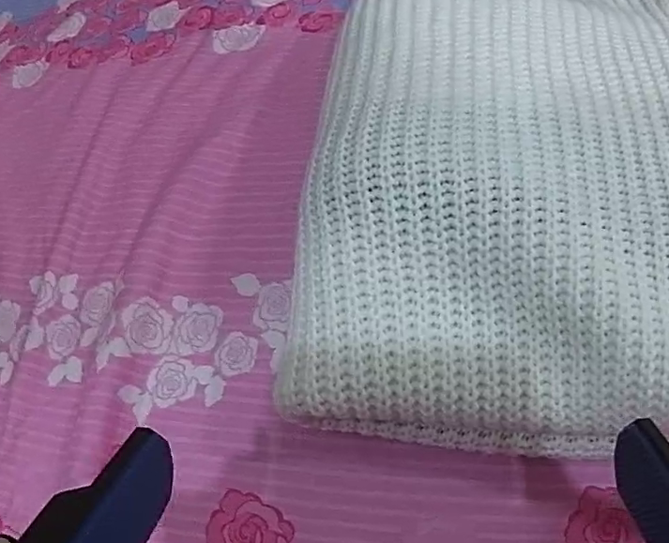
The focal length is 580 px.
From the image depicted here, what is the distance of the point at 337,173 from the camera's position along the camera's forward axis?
207 mm

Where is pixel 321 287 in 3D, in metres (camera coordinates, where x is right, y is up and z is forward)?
(-0.005, -0.005, 0.199)

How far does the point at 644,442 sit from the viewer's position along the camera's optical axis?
0.10 metres

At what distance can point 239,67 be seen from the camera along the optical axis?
0.35 metres

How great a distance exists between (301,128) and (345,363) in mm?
161

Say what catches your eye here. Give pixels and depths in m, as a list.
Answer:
- cream knitted sweater (580, 235): 0.174 m
- pink rose-printed bedsheet (111, 179): 0.316 m

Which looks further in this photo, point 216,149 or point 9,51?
point 9,51

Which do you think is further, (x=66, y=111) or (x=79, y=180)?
(x=66, y=111)

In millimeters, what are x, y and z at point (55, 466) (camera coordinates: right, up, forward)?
(-129, -88, 233)

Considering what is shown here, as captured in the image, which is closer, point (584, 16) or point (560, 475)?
point (560, 475)

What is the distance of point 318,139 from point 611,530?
0.623 ft

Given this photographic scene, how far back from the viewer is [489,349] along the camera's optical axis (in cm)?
18.5

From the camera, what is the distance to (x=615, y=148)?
18.8 centimetres

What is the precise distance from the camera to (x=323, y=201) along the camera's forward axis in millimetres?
208

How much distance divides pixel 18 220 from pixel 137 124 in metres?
0.10

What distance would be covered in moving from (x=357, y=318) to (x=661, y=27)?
0.637 ft

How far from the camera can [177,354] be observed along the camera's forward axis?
25.2cm

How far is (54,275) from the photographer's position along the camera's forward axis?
28.8 cm
